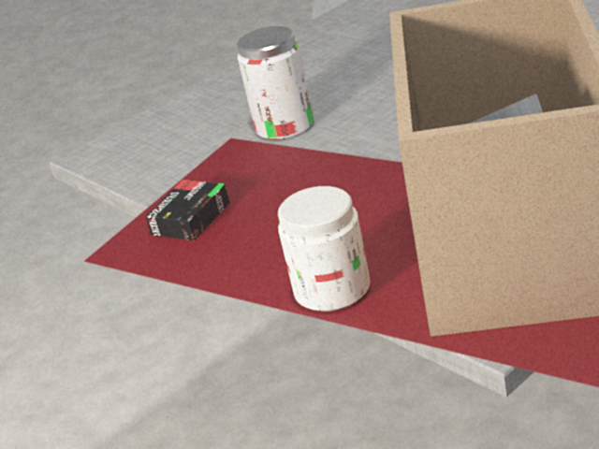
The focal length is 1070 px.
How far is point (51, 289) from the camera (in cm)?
270.7
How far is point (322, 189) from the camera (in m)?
1.110
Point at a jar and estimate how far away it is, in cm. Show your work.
Location: (323, 248)
Edge pixels: (311, 188), (335, 310)
Apparent size = sqrt((335 - 311)**2 + (310 - 188)**2) = 124 px
Actual size ~ 12.8 cm
Distance from the camera = focal length * actual size / apparent size = 1070 * 12.8 / 124 = 110.5 cm
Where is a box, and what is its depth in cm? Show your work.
Location: (187, 210)
Edge pixels: (162, 236), (214, 183)
Apparent size = sqrt((214 - 162)**2 + (236 - 183)**2) = 74 px
Actual size ~ 9.3 cm
Distance from the camera = focal length * actual size / apparent size = 1070 * 9.3 / 74 = 134.5 cm
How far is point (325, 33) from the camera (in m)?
1.753
